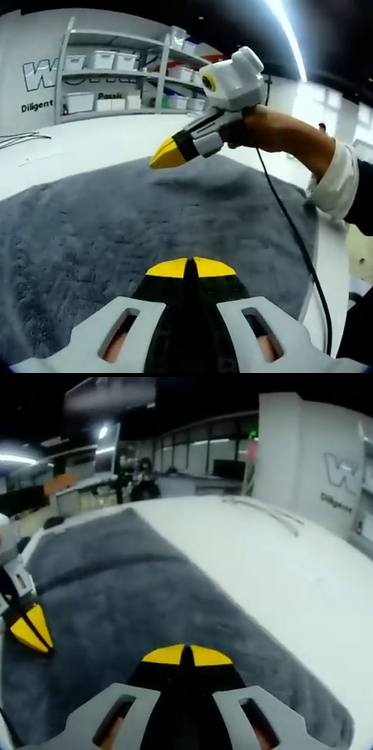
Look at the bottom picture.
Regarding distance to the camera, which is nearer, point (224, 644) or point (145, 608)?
point (224, 644)

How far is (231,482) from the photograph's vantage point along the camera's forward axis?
2.314 metres

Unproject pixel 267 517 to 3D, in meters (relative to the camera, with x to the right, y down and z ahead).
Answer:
(0.332, -0.191, 0.602)

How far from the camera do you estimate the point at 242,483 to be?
2458 millimetres

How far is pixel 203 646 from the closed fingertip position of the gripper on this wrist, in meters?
0.030

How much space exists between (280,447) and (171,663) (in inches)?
115.20

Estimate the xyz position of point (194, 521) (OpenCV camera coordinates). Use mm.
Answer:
(22, -122, 467)

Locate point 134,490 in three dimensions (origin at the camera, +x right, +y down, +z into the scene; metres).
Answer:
(-1.011, -1.432, 2.907)

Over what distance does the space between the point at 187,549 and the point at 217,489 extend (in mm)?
2256

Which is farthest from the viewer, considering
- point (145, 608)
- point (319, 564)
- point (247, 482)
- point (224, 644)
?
point (247, 482)

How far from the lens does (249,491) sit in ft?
8.131

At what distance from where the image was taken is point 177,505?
0.627 metres

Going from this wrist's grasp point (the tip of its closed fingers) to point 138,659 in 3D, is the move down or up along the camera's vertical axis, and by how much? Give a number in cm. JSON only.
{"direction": "down", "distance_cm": 2.7}

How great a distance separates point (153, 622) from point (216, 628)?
0.224 ft

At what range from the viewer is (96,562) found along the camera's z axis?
0.857 ft

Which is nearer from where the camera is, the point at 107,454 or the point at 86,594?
the point at 86,594

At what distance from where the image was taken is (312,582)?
0.814 feet

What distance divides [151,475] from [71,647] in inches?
133.47

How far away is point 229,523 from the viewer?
47.1 centimetres

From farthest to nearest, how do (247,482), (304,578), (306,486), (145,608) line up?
(247,482), (306,486), (304,578), (145,608)

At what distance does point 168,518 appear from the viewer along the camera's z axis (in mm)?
477

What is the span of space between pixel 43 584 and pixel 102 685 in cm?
20.9

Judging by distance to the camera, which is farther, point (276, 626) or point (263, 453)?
point (263, 453)

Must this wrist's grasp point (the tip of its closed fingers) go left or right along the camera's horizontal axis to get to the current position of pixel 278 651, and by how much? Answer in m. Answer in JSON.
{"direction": "right", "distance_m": 0.091}

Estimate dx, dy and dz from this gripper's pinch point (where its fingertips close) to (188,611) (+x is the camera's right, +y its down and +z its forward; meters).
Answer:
(-0.005, -0.005, 0.059)

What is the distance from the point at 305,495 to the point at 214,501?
84.72 inches

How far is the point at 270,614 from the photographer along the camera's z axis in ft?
0.611
